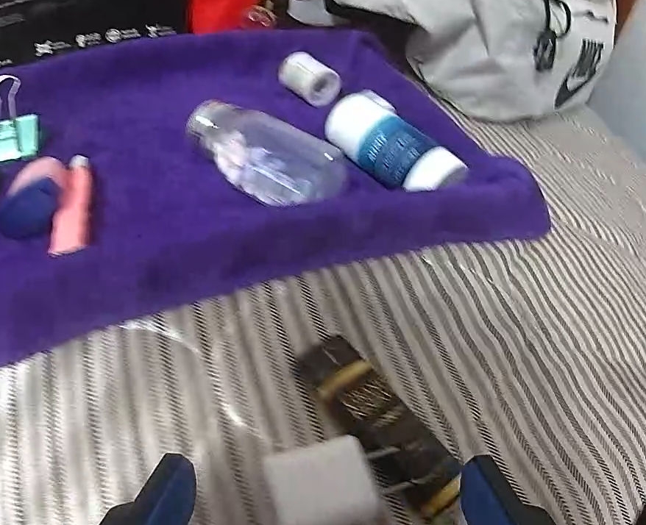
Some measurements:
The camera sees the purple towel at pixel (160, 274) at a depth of 158 millimeters.
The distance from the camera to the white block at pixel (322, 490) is 115 millimeters.
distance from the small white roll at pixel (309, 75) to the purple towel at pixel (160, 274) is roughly 187 millimeters
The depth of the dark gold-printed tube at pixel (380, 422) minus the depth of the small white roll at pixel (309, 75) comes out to -136 millimeters.
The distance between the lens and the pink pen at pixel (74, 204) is 186 millimeters.
